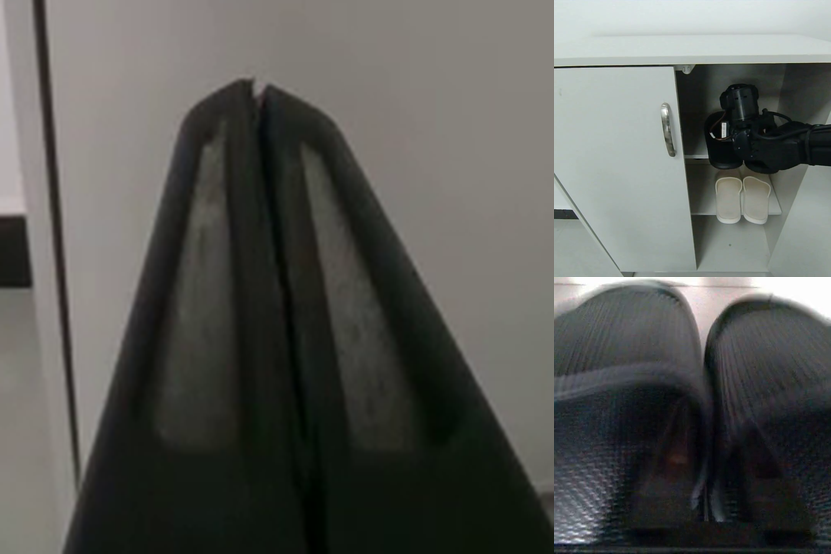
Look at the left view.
pixel [11, 221] z-depth: 67 cm
more distant: pixel [119, 28] or pixel [113, 211]: pixel [113, 211]
pixel [473, 54] depth (from camera): 31 cm
closer to viewer pixel [60, 411] vs pixel [87, 136]: pixel [87, 136]
pixel [24, 185] depth value: 32 cm
